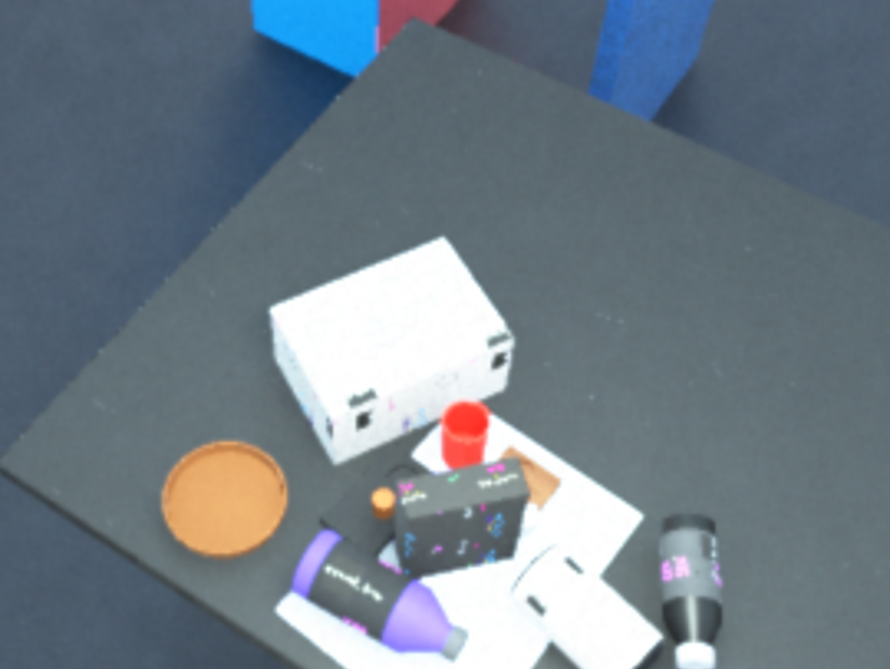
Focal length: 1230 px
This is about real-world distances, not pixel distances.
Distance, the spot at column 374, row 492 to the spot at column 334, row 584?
~122 mm
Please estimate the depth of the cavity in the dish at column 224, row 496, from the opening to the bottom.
~13 mm
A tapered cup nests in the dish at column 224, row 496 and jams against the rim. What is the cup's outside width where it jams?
~109 mm
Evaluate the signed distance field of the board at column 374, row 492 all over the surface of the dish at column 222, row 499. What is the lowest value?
~34 mm
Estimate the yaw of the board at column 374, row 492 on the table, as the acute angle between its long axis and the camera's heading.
~33 degrees
